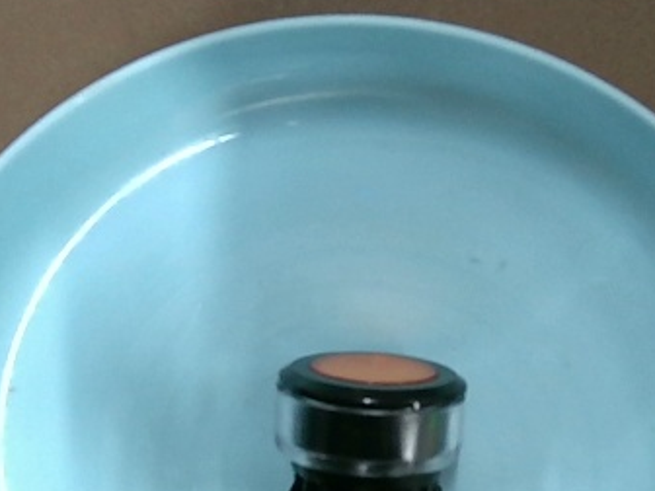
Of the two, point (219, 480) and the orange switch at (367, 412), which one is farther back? Point (219, 480).
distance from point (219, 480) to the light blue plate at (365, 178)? 0.069 meters.
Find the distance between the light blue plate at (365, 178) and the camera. 0.146 meters.
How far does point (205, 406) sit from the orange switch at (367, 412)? 0.044 meters.
